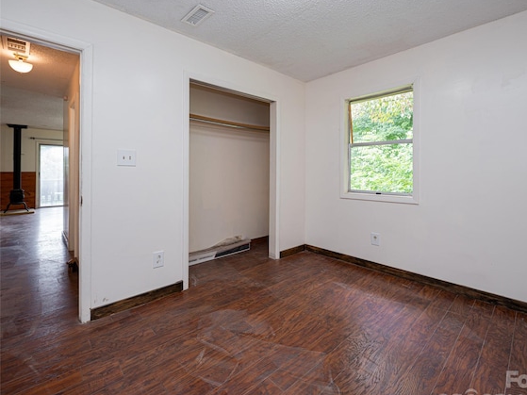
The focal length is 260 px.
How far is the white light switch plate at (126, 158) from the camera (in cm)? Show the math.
Edge pixels: (116, 158), (135, 158)
Real span ≈ 16.2 cm
Apparent span = 135 − 116 = 19 px
Depth = focal length × real span / apparent span = 260 × 16.2 / 19 = 221.7 cm
